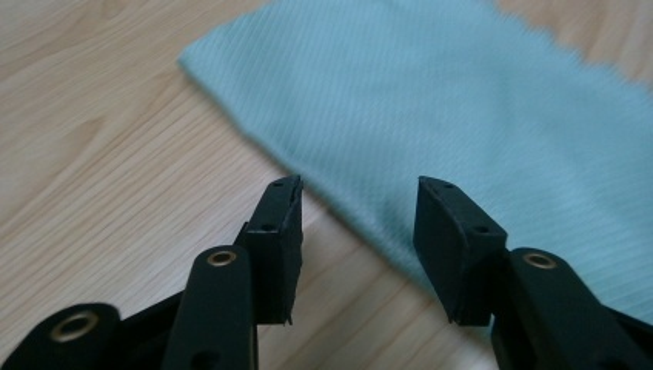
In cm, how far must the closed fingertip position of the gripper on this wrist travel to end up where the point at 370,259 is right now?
1.8

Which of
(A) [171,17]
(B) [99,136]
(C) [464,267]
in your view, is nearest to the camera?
(C) [464,267]

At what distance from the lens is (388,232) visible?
0.115 meters

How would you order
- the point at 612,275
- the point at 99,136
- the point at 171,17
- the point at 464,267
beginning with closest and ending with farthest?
1. the point at 464,267
2. the point at 612,275
3. the point at 99,136
4. the point at 171,17

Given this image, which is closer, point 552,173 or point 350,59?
point 552,173

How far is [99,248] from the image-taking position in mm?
117

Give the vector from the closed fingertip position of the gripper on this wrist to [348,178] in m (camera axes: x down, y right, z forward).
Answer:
(-0.010, -0.001, 0.011)

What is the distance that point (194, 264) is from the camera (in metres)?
0.067

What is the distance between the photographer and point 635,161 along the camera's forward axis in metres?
0.122

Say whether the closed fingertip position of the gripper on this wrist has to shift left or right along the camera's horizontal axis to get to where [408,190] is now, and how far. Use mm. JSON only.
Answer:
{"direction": "right", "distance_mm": 20}

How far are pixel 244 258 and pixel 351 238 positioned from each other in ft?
0.177

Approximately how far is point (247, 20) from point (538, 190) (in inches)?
5.64

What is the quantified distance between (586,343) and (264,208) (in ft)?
0.210

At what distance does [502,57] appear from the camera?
146 millimetres

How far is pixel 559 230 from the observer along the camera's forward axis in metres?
0.113

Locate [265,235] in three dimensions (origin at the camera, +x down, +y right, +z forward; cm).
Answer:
(1.0, -1.3, 7.1)

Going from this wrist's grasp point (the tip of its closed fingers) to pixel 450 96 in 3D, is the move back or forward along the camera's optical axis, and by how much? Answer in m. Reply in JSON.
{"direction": "forward", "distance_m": 0.025}

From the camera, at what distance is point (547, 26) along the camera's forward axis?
6.02 inches

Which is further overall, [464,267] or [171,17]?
[171,17]

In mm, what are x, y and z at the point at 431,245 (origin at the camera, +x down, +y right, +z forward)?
(15, 27, 85)

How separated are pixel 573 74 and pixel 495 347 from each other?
0.126m

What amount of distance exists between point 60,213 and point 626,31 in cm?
24.8

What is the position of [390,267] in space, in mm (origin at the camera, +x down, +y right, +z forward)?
(27, 21, 111)

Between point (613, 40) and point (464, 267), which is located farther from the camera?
point (613, 40)

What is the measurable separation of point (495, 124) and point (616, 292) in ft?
0.224

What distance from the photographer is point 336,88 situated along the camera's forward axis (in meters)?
0.142

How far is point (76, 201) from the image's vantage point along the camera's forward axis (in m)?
0.124
